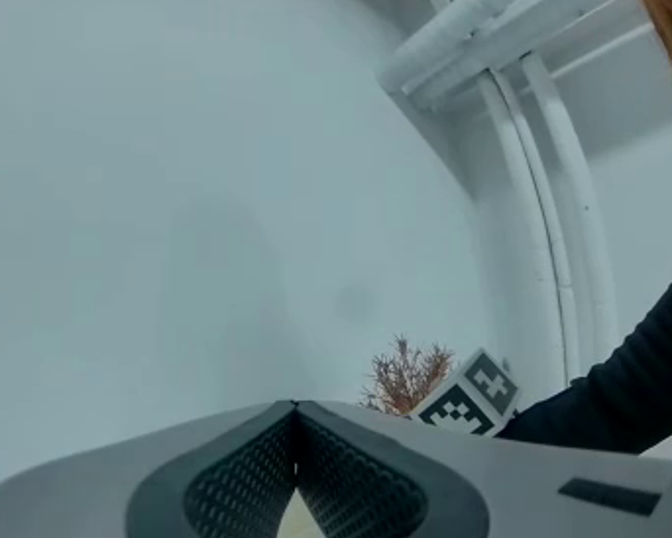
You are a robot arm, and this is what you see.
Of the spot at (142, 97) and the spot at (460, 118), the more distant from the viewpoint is the spot at (460, 118).
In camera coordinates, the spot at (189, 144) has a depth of 24 inches.
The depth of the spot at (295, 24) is 35 inches.
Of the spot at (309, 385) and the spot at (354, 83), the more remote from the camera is the spot at (354, 83).
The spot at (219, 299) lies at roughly 23 inches from the camera.
